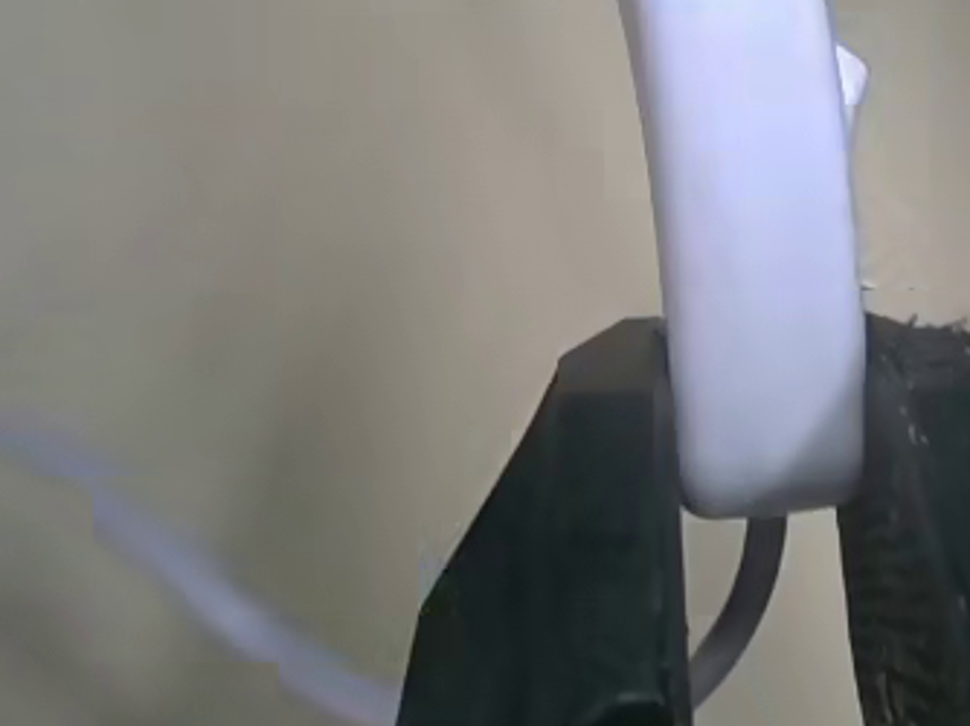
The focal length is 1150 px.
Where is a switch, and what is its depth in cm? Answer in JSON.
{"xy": [736, 158], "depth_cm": 8.1}
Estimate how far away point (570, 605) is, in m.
0.064
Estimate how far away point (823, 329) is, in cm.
8.0
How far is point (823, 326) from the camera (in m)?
0.080
